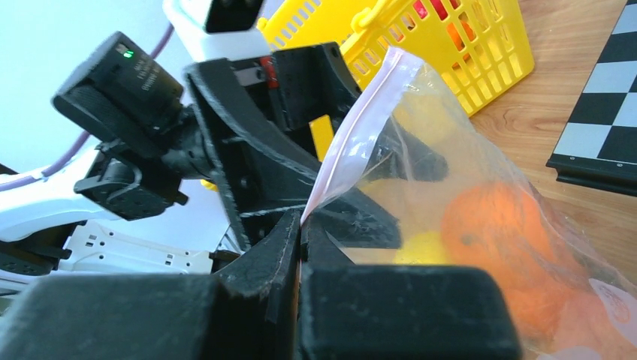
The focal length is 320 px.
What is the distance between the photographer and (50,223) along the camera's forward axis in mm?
336

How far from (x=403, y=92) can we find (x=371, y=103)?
1.6 centimetres

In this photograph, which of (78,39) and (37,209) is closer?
(37,209)

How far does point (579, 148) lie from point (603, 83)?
0.073 meters

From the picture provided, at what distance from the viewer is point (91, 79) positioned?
18.3 centimetres

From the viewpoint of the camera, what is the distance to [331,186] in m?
0.133

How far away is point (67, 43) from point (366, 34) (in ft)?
2.019

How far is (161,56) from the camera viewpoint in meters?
0.696

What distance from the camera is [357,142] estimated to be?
0.133 meters

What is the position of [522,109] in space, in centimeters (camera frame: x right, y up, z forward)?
(26.6, 8.8, 41.0)

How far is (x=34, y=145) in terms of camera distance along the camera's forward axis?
0.625 m

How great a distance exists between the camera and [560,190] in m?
0.339

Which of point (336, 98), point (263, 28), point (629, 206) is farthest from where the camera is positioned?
point (263, 28)

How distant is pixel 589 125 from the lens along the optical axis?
314mm

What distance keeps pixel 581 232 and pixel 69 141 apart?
845 millimetres

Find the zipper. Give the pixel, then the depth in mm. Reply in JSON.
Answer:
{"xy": [360, 127], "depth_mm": 135}

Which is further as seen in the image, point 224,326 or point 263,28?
point 263,28

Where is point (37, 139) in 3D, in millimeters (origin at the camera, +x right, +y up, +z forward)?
(-544, 77, 624)
